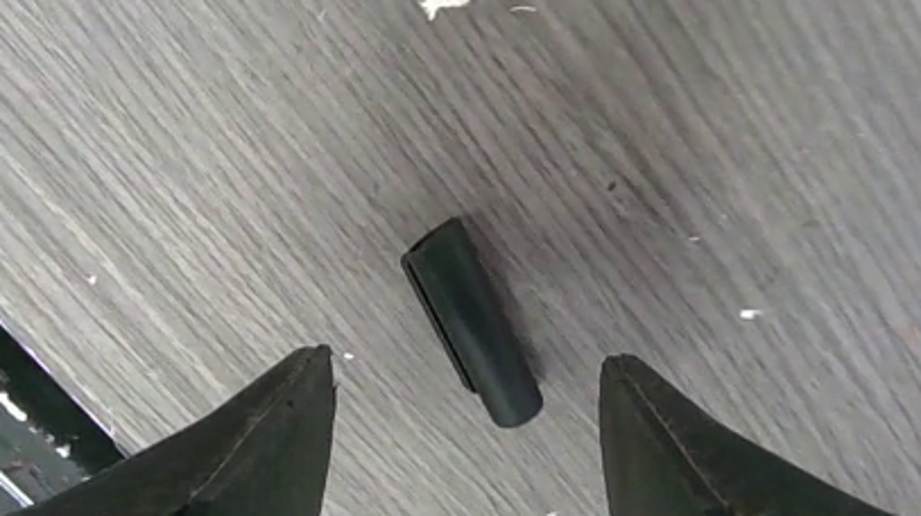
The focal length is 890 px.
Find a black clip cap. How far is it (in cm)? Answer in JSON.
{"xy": [446, 272], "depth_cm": 16.0}
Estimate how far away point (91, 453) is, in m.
0.20
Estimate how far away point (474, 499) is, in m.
0.19
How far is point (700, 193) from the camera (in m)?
0.16
